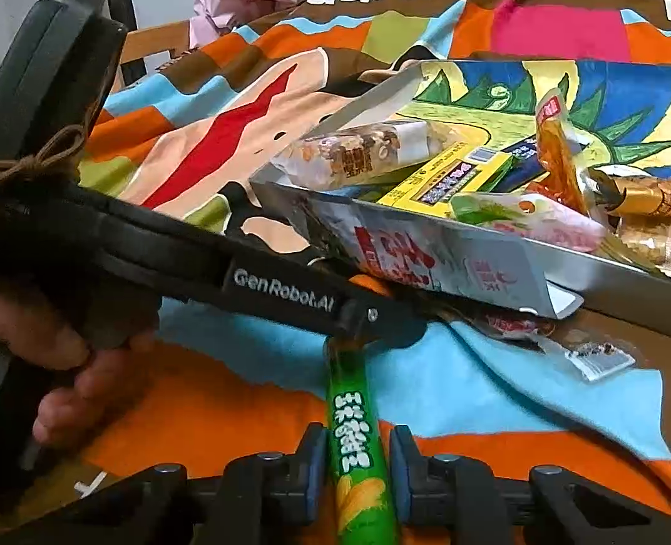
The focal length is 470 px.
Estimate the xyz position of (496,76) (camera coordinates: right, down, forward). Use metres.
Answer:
(0.147, -0.189, 0.396)

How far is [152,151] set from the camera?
431mm

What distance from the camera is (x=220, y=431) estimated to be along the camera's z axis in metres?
0.157

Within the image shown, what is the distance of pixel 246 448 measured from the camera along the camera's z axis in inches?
5.84

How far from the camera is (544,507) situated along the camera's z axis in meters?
0.072

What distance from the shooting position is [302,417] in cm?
16.2

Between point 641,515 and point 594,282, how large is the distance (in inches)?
5.38

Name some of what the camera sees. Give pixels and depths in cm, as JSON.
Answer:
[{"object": "small wrapper", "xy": [596, 359], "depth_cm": 14.8}, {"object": "green corn sausage stick", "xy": [358, 459], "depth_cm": 11.9}]

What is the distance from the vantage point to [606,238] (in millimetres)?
184

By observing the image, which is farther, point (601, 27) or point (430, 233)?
point (601, 27)

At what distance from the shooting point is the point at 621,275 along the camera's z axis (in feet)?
0.545

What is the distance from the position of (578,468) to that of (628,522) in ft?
0.187

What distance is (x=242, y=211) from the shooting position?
36.3 centimetres

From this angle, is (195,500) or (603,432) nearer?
(195,500)

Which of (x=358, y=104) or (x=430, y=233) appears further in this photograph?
(x=358, y=104)

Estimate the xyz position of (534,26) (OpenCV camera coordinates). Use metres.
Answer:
(0.199, -0.261, 0.404)

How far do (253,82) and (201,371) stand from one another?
0.410 m

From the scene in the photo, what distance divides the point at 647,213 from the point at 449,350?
0.112m
